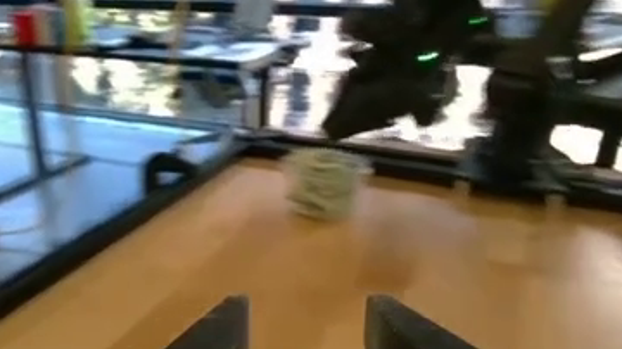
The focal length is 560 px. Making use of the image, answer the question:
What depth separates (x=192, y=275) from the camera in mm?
522

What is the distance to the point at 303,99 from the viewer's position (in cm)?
341.6

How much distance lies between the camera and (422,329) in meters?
0.088

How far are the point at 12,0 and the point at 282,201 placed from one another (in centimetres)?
393.0

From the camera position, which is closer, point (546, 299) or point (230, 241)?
point (546, 299)

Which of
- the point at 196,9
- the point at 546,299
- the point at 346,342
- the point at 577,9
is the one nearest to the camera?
the point at 346,342

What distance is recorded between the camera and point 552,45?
690mm

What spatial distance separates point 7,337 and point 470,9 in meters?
0.519

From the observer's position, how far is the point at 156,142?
355.8 centimetres

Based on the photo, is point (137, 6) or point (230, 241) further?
point (137, 6)

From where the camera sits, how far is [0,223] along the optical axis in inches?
94.33

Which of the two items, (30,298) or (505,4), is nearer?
(30,298)

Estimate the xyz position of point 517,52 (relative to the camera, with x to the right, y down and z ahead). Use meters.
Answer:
(0.235, -0.139, 0.690)

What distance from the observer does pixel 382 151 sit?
840 mm

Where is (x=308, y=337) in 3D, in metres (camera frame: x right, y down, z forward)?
(-0.003, 0.132, 0.445)

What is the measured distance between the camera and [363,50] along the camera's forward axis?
605 mm

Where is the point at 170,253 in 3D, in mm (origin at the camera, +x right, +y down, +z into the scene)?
(-146, 81, 559)

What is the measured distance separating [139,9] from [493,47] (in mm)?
3273

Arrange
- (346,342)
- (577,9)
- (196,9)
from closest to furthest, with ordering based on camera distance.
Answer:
(346,342)
(577,9)
(196,9)

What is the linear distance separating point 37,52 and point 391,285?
2158 millimetres

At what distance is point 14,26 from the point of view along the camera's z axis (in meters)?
2.264

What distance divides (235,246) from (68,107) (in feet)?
12.289

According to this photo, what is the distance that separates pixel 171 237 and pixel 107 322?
6.35 inches
